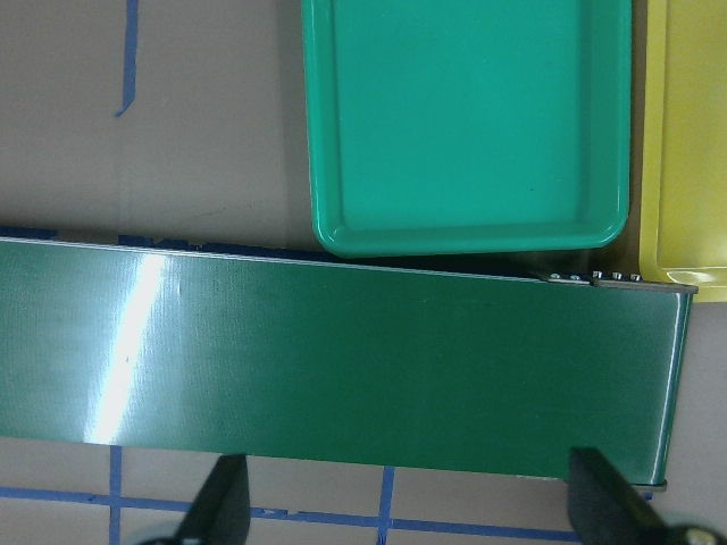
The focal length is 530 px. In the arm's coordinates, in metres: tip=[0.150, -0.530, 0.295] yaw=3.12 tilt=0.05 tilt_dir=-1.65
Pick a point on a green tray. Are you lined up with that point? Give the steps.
Green tray: at (468, 119)
Where the gripper would land: (382, 331)
Offset right in the picture ~ 0.074 m
Offset up in the picture ~ 0.165 m
Picture right, in the arm's axes = (cos(yaw), sin(yaw)) = (cos(3.12), sin(3.12)) = (-1.000, 0.022)
Picture up, in the arm's axes = (-sin(yaw), cos(yaw)) = (-0.022, -1.000)
Move = offset right * picture right + offset up * picture up = 0.074 * (-1.000, 0.022) + 0.165 * (-0.022, -1.000) = (-0.078, -0.163) m
Target = tip + move = (0.150, -0.530) + (-0.078, -0.163) = (0.072, -0.693) m
Distance to move = sqrt((-0.078)**2 + (-0.163)**2) = 0.181 m
Lined up (within 0.02 m)? 0.181 >= 0.02, so no
